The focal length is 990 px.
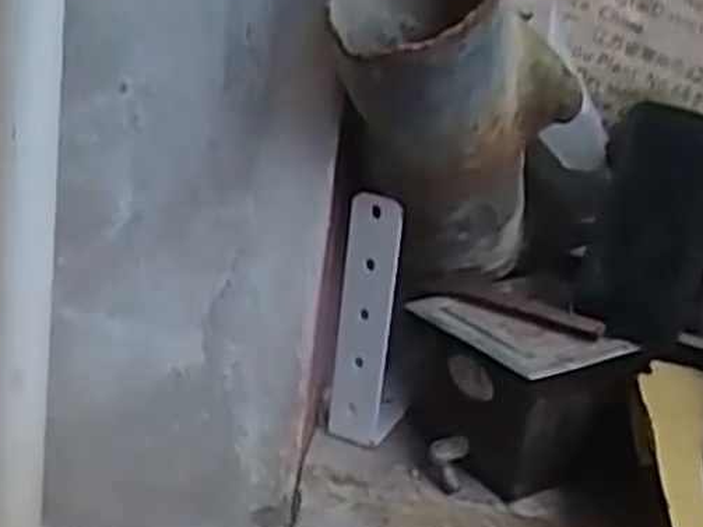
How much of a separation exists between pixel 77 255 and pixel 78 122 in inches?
3.85

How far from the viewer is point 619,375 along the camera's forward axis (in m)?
0.708

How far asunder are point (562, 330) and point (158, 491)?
0.324 meters

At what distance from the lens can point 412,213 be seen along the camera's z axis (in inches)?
26.50

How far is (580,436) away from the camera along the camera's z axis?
0.739 metres

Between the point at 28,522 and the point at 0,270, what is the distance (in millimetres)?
194

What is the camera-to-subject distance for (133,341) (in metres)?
0.704

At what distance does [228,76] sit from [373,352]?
0.227 meters

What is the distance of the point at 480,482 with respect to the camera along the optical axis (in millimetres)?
730

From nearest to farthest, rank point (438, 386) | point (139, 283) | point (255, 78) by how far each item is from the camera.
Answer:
point (255, 78), point (139, 283), point (438, 386)

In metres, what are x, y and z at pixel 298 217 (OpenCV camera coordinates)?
(-0.035, -0.030, 0.645)

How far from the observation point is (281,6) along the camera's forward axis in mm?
611

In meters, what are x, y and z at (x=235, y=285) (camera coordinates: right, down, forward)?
(-0.080, 0.015, 0.680)

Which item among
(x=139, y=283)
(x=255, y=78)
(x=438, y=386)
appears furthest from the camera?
(x=438, y=386)

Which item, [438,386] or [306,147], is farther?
[438,386]

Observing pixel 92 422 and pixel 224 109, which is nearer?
pixel 224 109

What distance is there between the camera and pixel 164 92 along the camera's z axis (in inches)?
24.49

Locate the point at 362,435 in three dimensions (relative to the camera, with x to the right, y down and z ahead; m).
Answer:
(0.008, 0.131, 0.761)

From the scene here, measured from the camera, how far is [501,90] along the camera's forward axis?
1.839ft

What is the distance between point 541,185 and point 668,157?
116 millimetres

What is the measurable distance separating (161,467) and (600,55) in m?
0.436

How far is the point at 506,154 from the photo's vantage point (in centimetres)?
62.8

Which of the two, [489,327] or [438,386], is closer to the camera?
[489,327]
